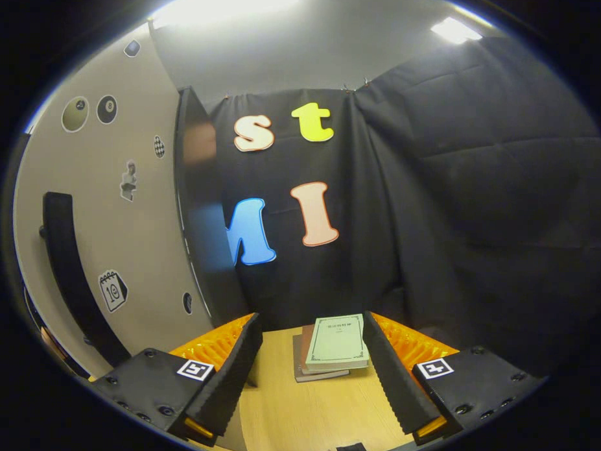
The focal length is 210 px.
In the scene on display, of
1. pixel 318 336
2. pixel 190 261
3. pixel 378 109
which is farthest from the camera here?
pixel 378 109

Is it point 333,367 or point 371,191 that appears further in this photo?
point 371,191

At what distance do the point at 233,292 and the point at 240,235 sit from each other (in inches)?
12.33

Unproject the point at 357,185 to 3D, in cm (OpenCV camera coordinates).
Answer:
(24.9, -19.8, 86.6)

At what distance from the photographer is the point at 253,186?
0.851 meters

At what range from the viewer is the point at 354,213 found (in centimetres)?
87.2

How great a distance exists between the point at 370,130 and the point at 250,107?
621mm

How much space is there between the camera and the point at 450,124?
1.704ft

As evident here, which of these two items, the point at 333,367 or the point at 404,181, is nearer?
the point at 333,367

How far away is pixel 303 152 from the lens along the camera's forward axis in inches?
34.88

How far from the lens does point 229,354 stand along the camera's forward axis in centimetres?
8.5

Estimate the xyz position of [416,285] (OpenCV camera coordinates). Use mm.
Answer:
(451, 267, 681)

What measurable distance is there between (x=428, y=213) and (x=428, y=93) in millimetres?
582

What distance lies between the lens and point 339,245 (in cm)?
86.5

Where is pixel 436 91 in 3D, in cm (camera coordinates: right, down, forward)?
(53.7, -62.3, 52.1)

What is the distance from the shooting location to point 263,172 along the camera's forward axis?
0.861 meters

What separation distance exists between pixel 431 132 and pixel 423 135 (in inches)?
1.61

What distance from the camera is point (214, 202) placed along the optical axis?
59.2 centimetres

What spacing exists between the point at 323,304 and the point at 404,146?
33.23 inches

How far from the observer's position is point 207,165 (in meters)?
0.550

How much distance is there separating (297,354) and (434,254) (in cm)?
65.2

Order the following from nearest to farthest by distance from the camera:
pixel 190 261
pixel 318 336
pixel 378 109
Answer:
pixel 190 261
pixel 318 336
pixel 378 109
